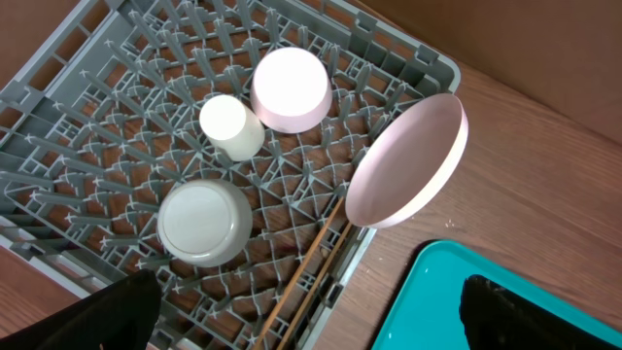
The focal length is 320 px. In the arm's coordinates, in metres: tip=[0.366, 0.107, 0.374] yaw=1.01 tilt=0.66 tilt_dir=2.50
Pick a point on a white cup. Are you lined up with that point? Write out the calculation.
White cup: at (204, 214)
Going straight down, the gripper lands at: (294, 249)
Error right in the picture ≈ -0.109 m
Error up in the picture ≈ 0.042 m
Picture right, in the arm's axes = (cos(yaw), sin(yaw)) = (cos(1.01), sin(1.01)) = (0.532, 0.847)
Picture up, in the arm's axes = (-sin(yaw), cos(yaw)) = (-0.847, 0.532)
Move = error right × picture right + error up × picture up = -0.109 × (0.532, 0.847) + 0.042 × (-0.847, 0.532) = (-0.094, -0.070) m
New position = tip + move = (0.366, 0.107) + (-0.094, -0.070) = (0.272, 0.037) m
Length of the move = √((-0.094)² + (-0.070)²) = 0.117 m
Lined up (within 0.02 m)? 0.117 ≥ 0.02, so no
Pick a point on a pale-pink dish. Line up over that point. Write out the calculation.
Pale-pink dish: at (409, 163)
Going straight down, the gripper lands at: (294, 249)
Error right in the picture ≈ 0.137 m
Error up in the picture ≈ 0.107 m
Picture right, in the arm's axes = (cos(yaw), sin(yaw)) = (cos(1.01), sin(1.01)) = (0.532, 0.847)
Picture up, in the arm's axes = (-sin(yaw), cos(yaw)) = (-0.847, 0.532)
Move = error right × picture right + error up × picture up = 0.137 × (0.532, 0.847) + 0.107 × (-0.847, 0.532) = (-0.018, 0.173) m
New position = tip + move = (0.366, 0.107) + (-0.018, 0.173) = (0.348, 0.280) m
Length of the move = √((-0.018)² + 0.173²) = 0.174 m
Lined up already (within 0.02 m)? 0.174 ≥ 0.02, so no
